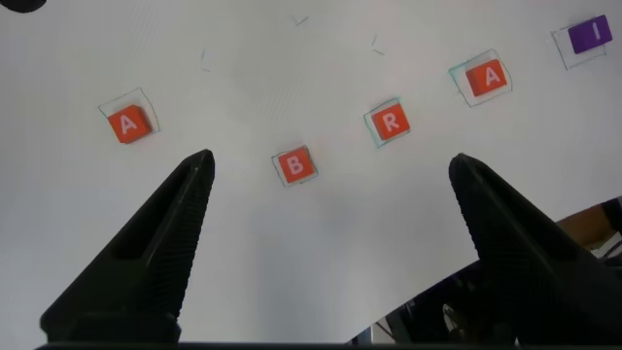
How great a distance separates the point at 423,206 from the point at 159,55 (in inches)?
12.85

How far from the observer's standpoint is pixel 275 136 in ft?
1.106

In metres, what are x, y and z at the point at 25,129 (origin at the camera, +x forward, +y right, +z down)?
(0.327, -0.294, -0.046)

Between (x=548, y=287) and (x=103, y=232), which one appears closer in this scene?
(x=548, y=287)

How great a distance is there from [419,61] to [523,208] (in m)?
0.287

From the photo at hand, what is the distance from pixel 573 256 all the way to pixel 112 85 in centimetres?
38.5

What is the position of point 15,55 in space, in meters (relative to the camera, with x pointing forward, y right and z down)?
(0.322, -0.301, -0.122)

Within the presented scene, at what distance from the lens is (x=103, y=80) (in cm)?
32.7

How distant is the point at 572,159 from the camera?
0.352m

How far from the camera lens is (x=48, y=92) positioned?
326 millimetres

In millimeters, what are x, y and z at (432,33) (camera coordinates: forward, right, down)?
(338, 139, -152)

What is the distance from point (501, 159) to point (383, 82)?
0.522 feet

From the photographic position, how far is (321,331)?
1.145 feet

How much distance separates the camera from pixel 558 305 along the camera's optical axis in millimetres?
71

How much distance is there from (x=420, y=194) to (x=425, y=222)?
3.1cm

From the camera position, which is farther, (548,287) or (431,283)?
(431,283)

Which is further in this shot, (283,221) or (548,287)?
(283,221)

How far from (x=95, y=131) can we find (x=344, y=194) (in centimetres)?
27.3

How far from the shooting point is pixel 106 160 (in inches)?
13.04

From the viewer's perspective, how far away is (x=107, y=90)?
1.076ft

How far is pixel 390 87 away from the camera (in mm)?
339
